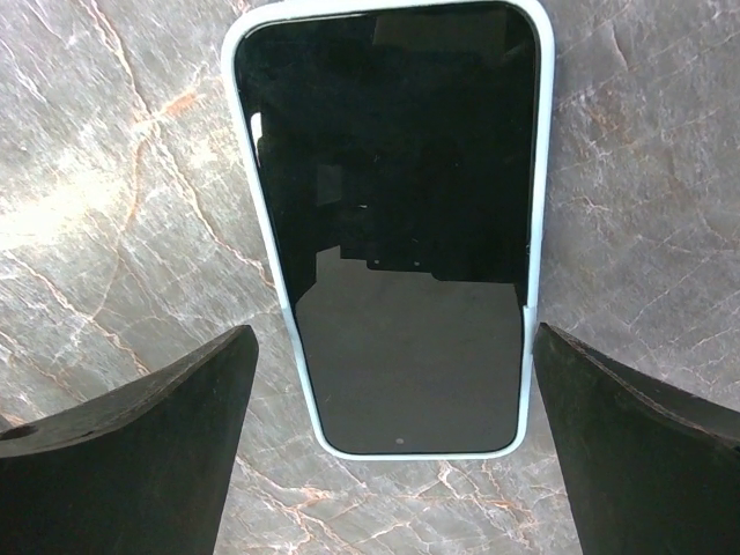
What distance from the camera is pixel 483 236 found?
140 mm

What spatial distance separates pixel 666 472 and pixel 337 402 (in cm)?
12.3

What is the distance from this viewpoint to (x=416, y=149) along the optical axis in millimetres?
129

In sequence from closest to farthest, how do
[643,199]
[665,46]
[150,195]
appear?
[665,46] → [643,199] → [150,195]

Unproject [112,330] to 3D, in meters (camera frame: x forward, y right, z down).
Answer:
(0.184, -0.092, 0.019)

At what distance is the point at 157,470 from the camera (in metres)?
0.092

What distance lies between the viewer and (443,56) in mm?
117

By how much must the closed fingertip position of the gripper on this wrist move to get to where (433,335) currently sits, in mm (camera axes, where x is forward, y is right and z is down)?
(12, 13, 1)

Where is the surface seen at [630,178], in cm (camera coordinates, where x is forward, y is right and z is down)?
(13.0, 7.0, -2.7)

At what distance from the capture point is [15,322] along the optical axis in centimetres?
18.8

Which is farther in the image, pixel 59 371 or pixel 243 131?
pixel 59 371

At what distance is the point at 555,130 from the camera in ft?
0.412

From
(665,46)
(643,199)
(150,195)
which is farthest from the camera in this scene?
(150,195)

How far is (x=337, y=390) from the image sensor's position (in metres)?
0.178

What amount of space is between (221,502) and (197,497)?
0.72 inches

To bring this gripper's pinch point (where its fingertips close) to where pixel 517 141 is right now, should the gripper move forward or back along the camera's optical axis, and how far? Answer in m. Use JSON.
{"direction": "back", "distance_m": 0.024}

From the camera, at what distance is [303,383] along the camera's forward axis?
17.9 centimetres

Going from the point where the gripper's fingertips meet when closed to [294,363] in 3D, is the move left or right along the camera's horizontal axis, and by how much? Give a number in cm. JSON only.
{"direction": "left", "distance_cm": 3.4}

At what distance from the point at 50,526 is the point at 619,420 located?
0.298ft

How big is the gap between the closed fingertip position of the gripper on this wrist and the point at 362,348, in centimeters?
2.1

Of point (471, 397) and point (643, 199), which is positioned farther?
point (471, 397)

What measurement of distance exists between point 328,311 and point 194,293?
0.154 ft

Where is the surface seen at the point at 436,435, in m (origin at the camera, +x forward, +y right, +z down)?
(0.187, 0.025, 0.060)

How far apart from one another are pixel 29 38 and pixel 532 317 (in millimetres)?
158

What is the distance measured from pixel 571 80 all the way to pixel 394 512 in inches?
7.54

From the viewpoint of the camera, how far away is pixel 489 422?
0.180m

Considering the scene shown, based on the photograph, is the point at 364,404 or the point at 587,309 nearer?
the point at 587,309
